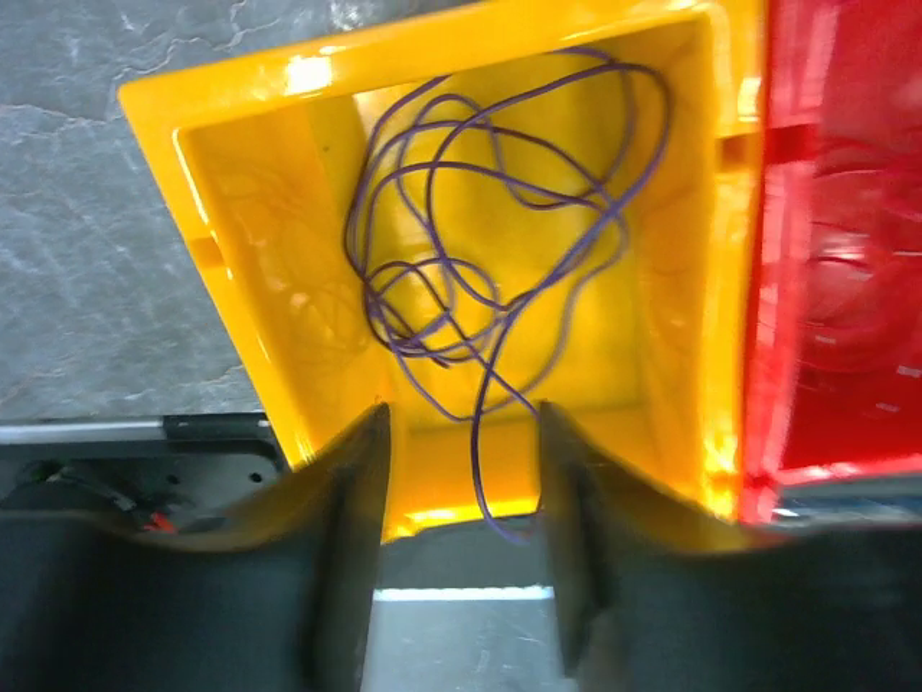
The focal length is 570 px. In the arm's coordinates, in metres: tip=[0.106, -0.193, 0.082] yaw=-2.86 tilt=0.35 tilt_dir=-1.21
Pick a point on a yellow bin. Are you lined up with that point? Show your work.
Yellow bin: at (254, 140)
Going straight down, the gripper lands at: (468, 305)
Error right in the image ≈ -0.049 m
Error up in the image ≈ 0.067 m
Image right, in the arm's axes = (cos(yaw), sin(yaw)) = (cos(-2.86), sin(-2.86)) = (-0.961, -0.278)
Image up, in the arm's axes = (-sin(yaw), cos(yaw)) = (0.278, -0.961)
Move = error right × image right + error up × image up = -0.049 × (-0.961, -0.278) + 0.067 × (0.278, -0.961) = (0.066, -0.051) m
Target = tip + move = (0.106, -0.193) + (0.066, -0.051) = (0.172, -0.244) m
Length of the move = √(0.066² + (-0.051)²) = 0.083 m
Lined up (within 0.02 m)? 0.083 ≥ 0.02, so no
